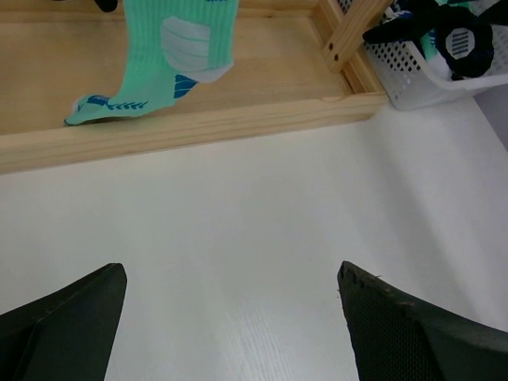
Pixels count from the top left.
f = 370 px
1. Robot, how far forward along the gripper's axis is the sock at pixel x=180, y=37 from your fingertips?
20.8 cm or so.
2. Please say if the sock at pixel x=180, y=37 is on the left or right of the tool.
Left, that's it.
